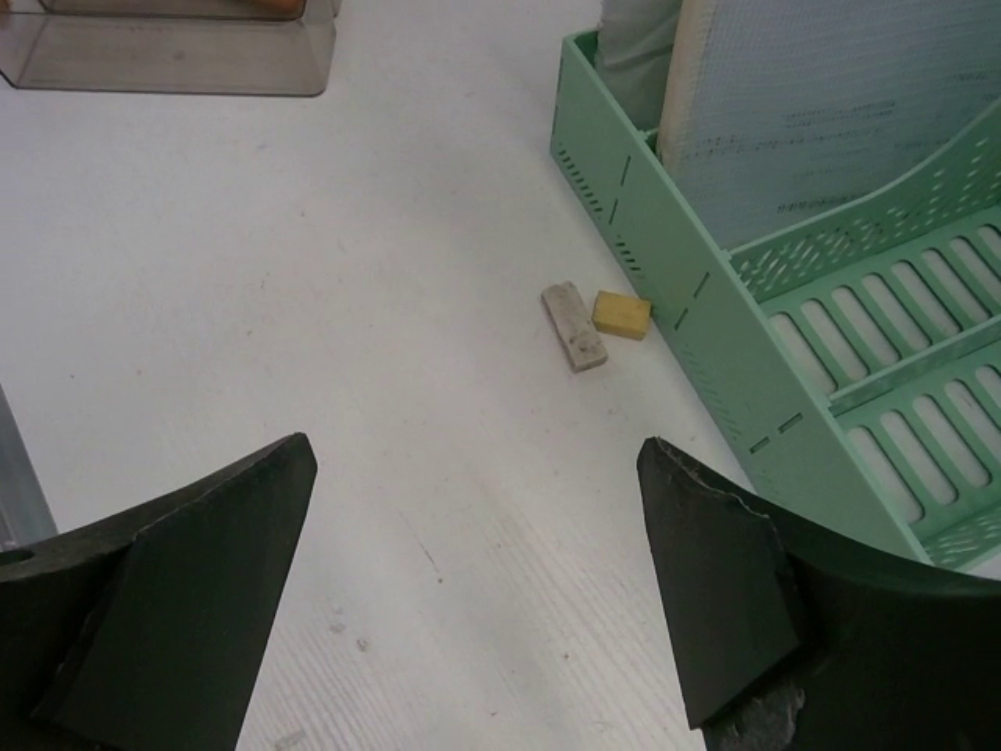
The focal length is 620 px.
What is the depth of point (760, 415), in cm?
30.2
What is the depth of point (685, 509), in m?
0.116
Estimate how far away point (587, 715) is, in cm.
29.0
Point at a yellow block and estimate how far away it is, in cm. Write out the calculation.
Pixel: (621, 316)
Opposite edges: (594, 309), (650, 322)
Size in pixels = √((650 − 594)² + (322 − 309)²) = 57 px
Real size ≈ 3.4 cm
Depth = focal length × real size / size in pixels = 620 × 3.4 / 57 = 37.0 cm
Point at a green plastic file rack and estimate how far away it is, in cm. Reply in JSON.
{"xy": [815, 313], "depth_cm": 37.6}
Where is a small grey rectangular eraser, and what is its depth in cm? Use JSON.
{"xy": [571, 326], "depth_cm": 35.8}
